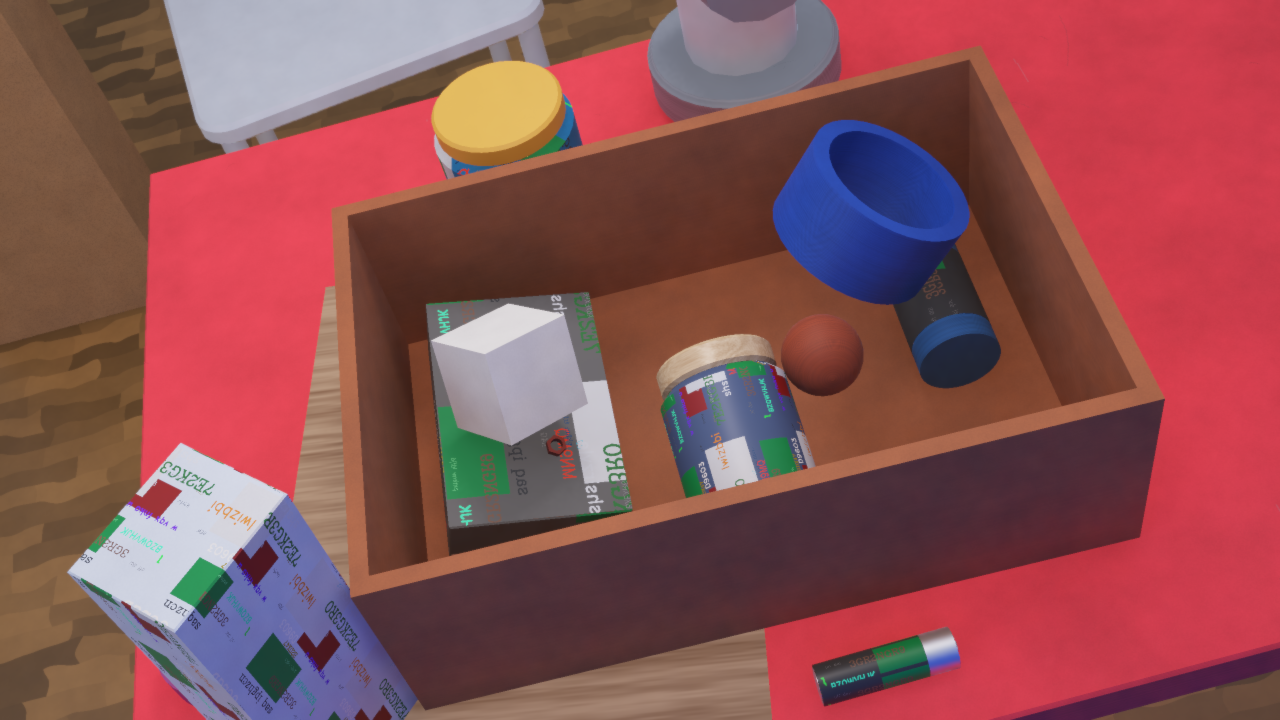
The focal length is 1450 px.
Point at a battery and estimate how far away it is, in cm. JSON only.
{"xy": [886, 666], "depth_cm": 70.3}
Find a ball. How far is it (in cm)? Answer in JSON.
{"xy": [822, 355], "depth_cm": 73.2}
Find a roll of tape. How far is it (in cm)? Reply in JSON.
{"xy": [855, 231], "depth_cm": 74.4}
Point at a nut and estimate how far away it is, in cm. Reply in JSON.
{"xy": [560, 441], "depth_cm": 77.6}
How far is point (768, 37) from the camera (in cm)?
94.9
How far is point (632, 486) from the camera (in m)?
0.815
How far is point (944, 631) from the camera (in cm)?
70.9
